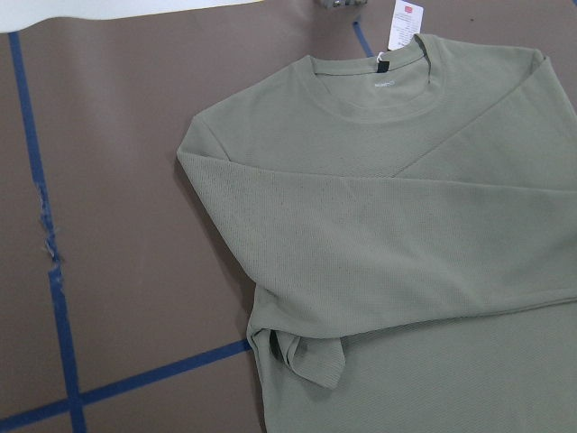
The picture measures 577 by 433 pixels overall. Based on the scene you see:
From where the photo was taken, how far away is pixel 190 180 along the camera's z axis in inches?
16.40

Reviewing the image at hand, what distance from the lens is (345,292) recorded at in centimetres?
39.5

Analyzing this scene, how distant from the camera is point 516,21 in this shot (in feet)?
2.02

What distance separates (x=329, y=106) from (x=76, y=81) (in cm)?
27.5

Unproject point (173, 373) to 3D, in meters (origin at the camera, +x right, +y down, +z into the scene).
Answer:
(-0.095, 0.127, 0.345)

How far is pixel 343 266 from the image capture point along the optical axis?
0.41 metres

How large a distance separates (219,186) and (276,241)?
79mm

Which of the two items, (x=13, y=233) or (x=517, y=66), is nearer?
(x=13, y=233)

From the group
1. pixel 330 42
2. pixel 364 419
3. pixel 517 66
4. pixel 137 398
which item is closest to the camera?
pixel 137 398

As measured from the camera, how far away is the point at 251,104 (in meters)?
0.47

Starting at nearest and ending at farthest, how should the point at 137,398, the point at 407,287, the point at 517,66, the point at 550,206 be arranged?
the point at 137,398, the point at 407,287, the point at 550,206, the point at 517,66

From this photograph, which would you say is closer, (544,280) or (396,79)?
(544,280)

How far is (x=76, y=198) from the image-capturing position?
390 millimetres

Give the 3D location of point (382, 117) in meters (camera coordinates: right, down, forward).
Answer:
(0.110, -0.119, 0.495)

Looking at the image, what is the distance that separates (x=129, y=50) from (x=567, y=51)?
605 mm

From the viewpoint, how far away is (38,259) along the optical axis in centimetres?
36.2

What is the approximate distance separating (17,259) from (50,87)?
0.19 metres

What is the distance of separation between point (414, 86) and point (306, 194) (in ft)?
0.72

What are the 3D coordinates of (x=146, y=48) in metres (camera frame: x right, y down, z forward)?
(-0.161, -0.193, 0.475)

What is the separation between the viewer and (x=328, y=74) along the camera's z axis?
0.51 meters

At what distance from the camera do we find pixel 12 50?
0.44m

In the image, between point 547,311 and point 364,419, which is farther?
point 547,311

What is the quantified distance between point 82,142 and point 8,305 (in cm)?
16.5
